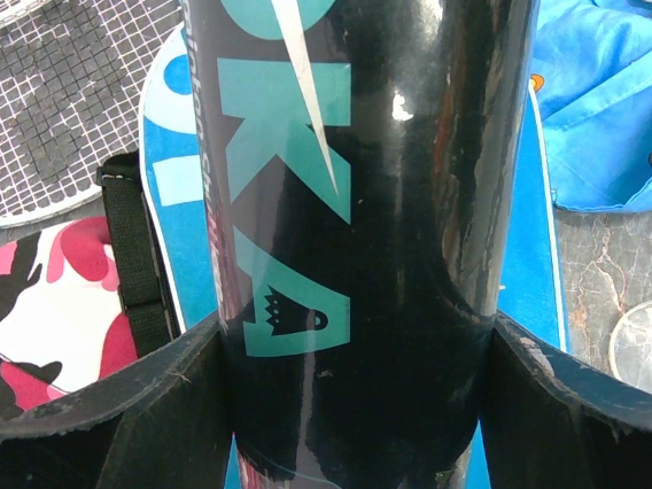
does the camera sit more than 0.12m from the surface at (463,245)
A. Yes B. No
B
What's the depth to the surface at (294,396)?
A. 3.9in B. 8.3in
A
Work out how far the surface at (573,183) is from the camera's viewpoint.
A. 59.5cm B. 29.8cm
B
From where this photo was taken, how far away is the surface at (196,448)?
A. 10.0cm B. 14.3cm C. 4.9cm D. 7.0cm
A
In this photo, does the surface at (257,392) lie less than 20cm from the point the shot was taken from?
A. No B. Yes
B
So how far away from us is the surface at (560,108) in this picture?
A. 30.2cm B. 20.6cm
A
